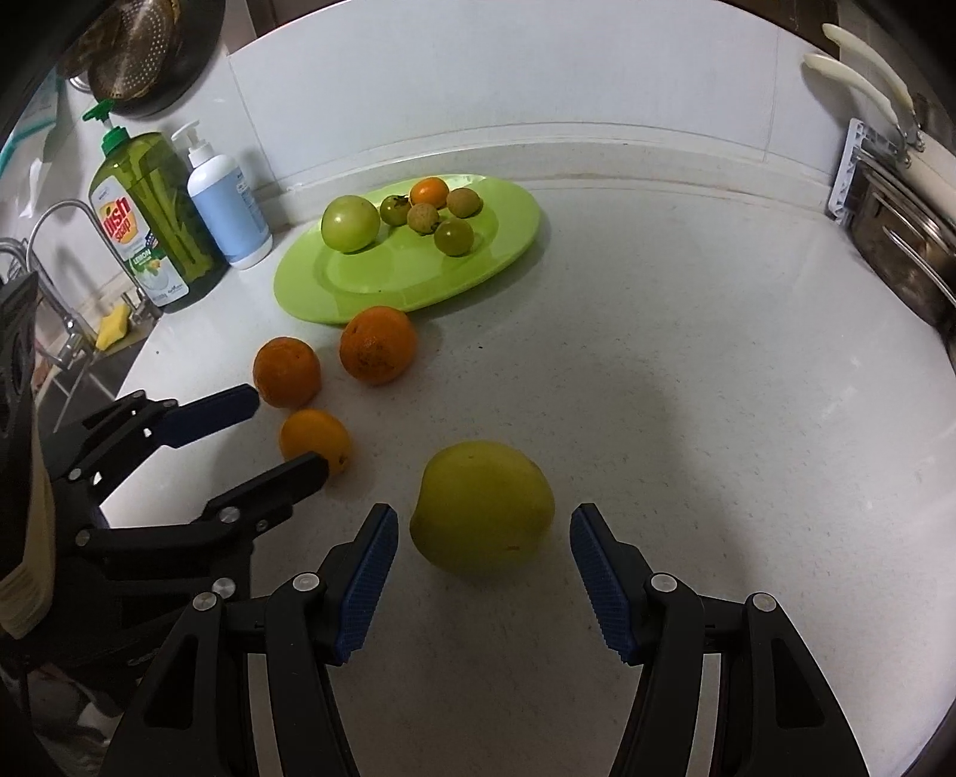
Query: Determine the distance from the green fruit at (453, 235) to the big yellow-green fruit at (483, 516).
A. 10.1 centimeters B. 20.0 centimeters
Result: B
Query: What's the straight distance from the plate at (320, 284) over to the orange at (287, 373)?
A. 1.5 centimeters B. 11.2 centimeters C. 5.7 centimeters D. 2.9 centimeters
Result: B
Query: Is the big yellow-green fruit at (483, 516)'s width under 8.2 centimeters?
A. Yes B. No
Result: A
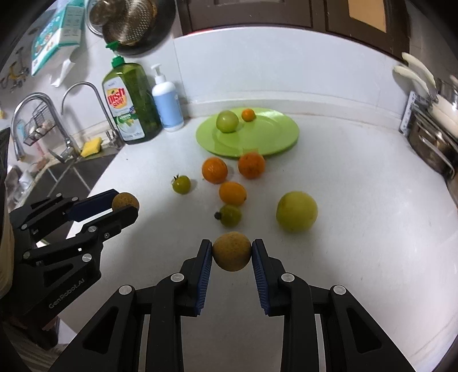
Query: Determine the distance from the plate at (272, 132) to the tan round fruit at (231, 251).
A. 54.5 centimeters B. 31.4 centimeters C. 18.1 centimeters
Result: B
Query: Is the small orange fruit at (213, 167)'s width under 8 centimeters?
A. No B. Yes
Result: B
